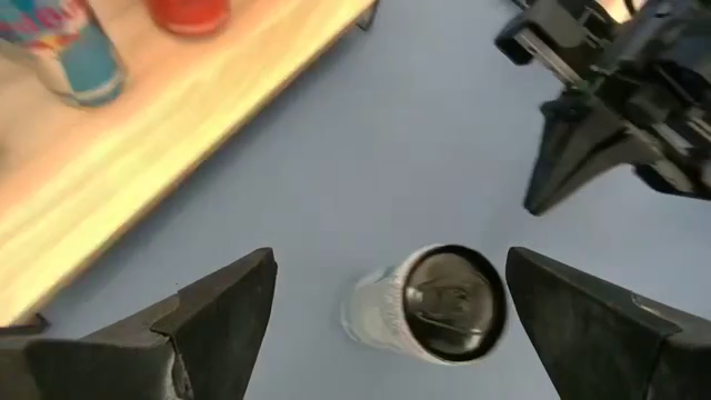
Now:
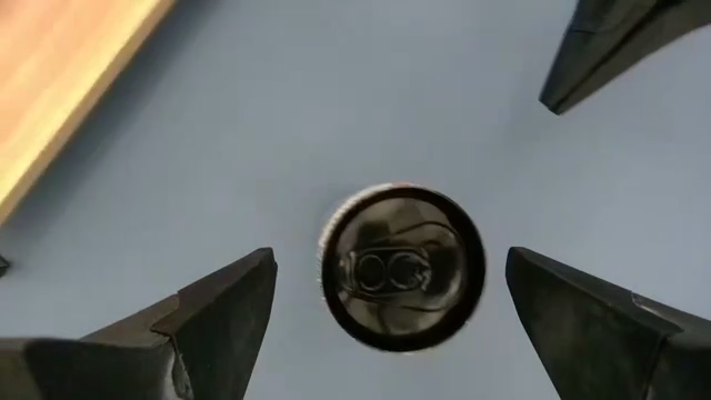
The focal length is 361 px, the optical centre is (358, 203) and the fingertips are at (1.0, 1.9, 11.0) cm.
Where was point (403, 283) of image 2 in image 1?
[454, 311]
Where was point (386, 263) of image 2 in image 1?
[443, 299]
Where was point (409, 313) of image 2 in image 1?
[459, 338]
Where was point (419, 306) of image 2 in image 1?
[465, 333]
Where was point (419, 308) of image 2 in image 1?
[465, 334]
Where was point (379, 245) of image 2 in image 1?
[436, 284]
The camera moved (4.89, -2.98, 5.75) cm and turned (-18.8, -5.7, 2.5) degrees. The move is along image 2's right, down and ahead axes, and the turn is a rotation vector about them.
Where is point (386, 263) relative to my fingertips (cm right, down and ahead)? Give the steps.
Same point in image 1: (443, 299)
Lens distortion: small
Corrected for the turn = (443, 299) rotated by (18.8, 5.7, -2.5) degrees = (481, 175)
Parallax in x = 481 - 386 = 95 px
Pixels from centre = 481 - 358 = 123 px
Depth = (focal length × move right - pixels from centre × move ahead) / parallax = (361 × 4.89 - 123 × 5.75) / 95 = (1765.29 - 707.25) / 95 = 1058.04 / 95 = 11.1 cm
Right of the camera = (x - centre x) × depth / focal length = (386 - 358) × 11.1 / 361 = 0.9 cm
Down from the camera = (y - centre y) × depth / focal length = (263 - 203) × 11.1 / 361 = 1.8 cm
Offset = (right, down, depth) - fingertips = (0.9, 1.8, 11.1) - (1.0, 1.9, 11.0) = (-0.1, -0.1, 0.1) cm
Between the fingers? yes
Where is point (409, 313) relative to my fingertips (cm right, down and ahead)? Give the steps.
Same point in image 1: (459, 338)
Lens distortion: small
Corrected for the turn = (459, 338) rotated by (18.8, 5.7, -2.5) degrees = (495, 211)
Parallax in y = 211 - 313 = -102 px
Pixels from centre = 211 - 203 = 8 px
Depth = (focal length × move down - pixels from centre × move ahead) / parallax = (361 × (-2.98) - 8 × 5.75) / (-102) = (-1075.78 - 46) / (-102) = -1121.78 / (-102) = 11.0 cm
Right of the camera = (x - centre x) × depth / focal length = (409 - 358) × 11.0 / 361 = 1.6 cm
Down from the camera = (y - centre y) × depth / focal length = (313 - 203) × 11.0 / 361 = 3.4 cm
Offset = (right, down, depth) - fingertips = (1.6, 3.4, 11.0) - (1.0, 1.9, 11.0) = (0.6, 1.5, 0.0) cm
Between the fingers? maybe
